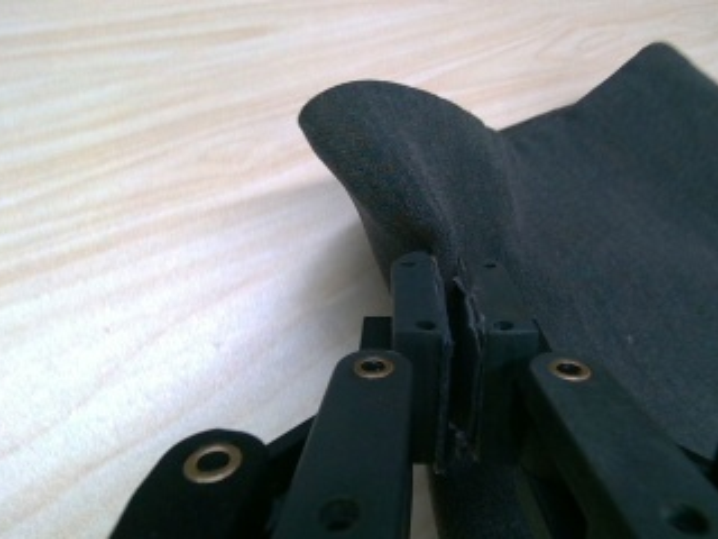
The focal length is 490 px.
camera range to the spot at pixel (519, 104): 20.3 cm
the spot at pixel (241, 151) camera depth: 17.5 cm
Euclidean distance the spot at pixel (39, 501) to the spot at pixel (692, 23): 34.6 cm
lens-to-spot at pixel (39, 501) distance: 11.7 cm
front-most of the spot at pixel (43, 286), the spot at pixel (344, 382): the spot at pixel (344, 382)
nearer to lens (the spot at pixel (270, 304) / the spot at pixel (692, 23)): the spot at pixel (270, 304)
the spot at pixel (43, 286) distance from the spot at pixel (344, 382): 11.4 cm
